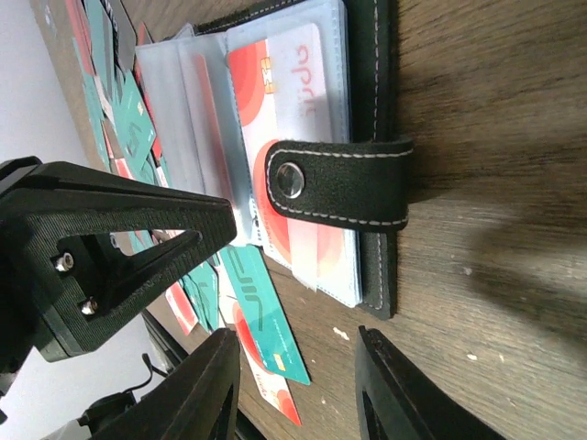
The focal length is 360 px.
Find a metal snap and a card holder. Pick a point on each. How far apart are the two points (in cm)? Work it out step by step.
Metal snap: at (290, 176), depth: about 9.8 cm
Card holder: at (371, 18), depth: about 8.7 cm
Gap in the image plane: about 4.3 cm
Depth gap = 9.8 - 8.7 = 1.1 cm
Total distance = sqrt(gap in the image plane^2 + depth gap^2) = sqrt(4.3^2 + 1.1^2) = 4.4 cm
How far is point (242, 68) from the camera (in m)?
0.130
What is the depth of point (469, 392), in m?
0.107
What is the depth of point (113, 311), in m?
0.139
